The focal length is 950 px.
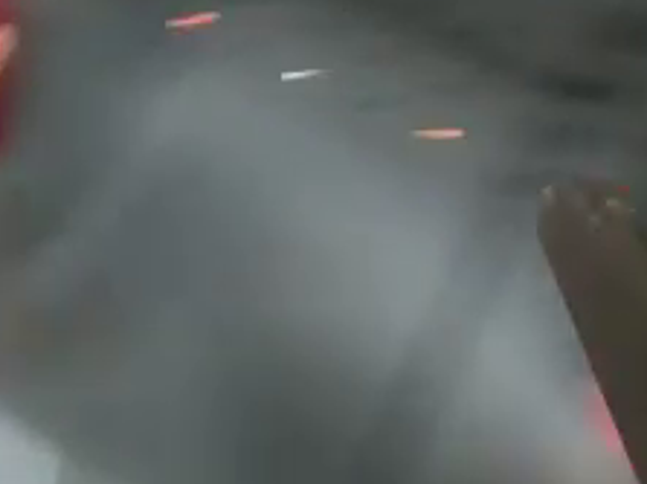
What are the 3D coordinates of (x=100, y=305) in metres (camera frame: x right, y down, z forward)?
(-0.076, 0.022, 0.315)

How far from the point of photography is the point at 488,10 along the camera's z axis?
1.237 feet

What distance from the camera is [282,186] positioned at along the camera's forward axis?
0.364 meters

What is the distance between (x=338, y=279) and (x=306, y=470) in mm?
74

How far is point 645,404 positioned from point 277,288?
23.5 cm

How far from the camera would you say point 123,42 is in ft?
1.256

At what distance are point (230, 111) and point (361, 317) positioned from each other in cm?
9.9

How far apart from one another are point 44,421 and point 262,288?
0.297 feet

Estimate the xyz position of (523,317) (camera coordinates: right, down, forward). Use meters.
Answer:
(0.067, 0.026, 0.358)

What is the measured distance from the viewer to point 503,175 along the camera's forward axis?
38.3 centimetres

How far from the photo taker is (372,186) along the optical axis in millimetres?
372

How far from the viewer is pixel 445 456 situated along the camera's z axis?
1.041 feet

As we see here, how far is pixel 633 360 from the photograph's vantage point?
0.110 metres

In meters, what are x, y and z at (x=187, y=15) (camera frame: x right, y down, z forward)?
(-0.057, -0.095, 0.392)

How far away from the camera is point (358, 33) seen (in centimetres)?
39.5

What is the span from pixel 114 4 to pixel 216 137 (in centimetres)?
7.9

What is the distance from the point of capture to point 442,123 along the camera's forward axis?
38.9 cm
